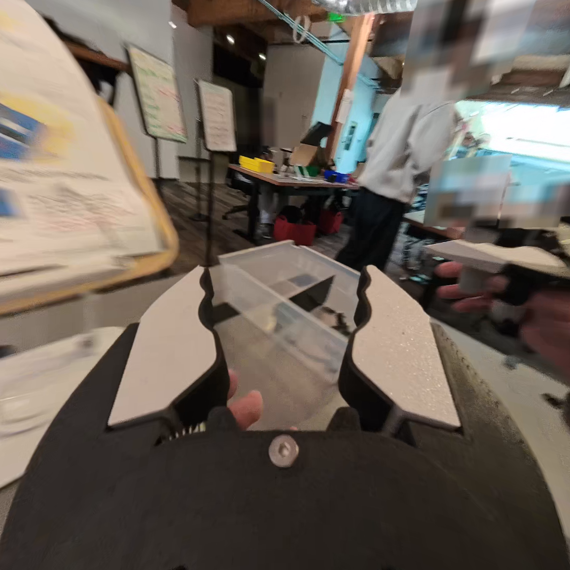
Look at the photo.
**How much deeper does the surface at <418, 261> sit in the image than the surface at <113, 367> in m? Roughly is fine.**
Roughly 3.0 m.

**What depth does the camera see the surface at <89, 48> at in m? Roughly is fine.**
Roughly 1.2 m from the viewpoint.

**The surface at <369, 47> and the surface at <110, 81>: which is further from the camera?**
It's the surface at <369, 47>.

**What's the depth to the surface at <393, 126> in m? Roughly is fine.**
Approximately 1.2 m.

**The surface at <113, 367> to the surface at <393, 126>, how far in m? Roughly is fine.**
1.5 m

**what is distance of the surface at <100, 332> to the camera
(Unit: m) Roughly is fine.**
Roughly 0.4 m from the viewpoint.

